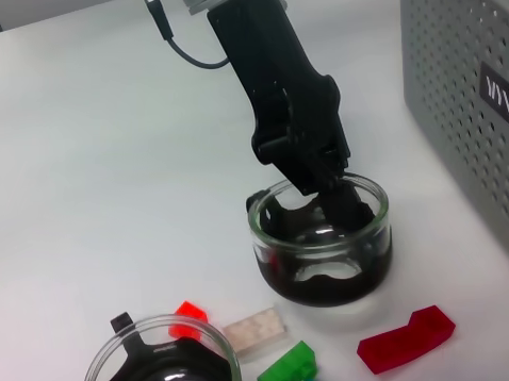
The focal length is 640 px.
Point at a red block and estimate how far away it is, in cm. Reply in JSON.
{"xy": [394, 348], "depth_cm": 32.7}
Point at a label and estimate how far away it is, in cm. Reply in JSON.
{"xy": [493, 87], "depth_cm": 31.8}
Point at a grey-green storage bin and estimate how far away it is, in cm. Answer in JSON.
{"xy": [450, 32], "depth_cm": 34.8}
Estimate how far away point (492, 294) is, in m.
0.344
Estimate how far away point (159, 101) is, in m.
0.547
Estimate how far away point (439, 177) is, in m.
0.414
